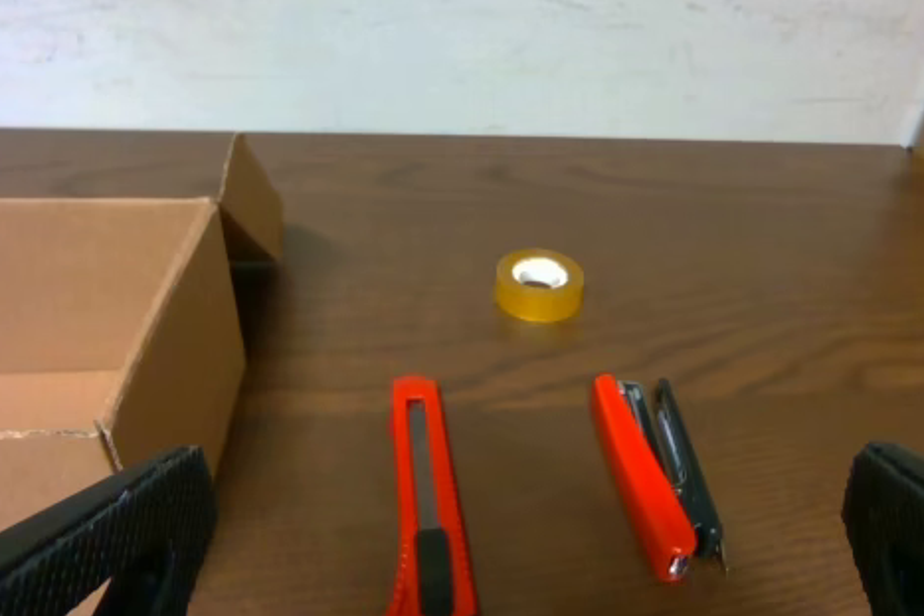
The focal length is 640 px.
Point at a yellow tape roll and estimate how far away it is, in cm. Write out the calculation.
Position in the image: (541, 280)
Opposite edges: (495, 286), (582, 286)
Size in the image = 582 - 495 = 87 px
Real size ≈ 5.4 cm
Depth = focal length · real size / size in the image = 640 · 5.4 / 87 = 39.7 cm
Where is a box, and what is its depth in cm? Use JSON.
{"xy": [66, 343], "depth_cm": 31.5}
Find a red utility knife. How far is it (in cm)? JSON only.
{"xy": [434, 529], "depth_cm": 26.0}
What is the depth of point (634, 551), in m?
0.270
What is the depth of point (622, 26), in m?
0.580
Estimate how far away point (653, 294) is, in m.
0.426
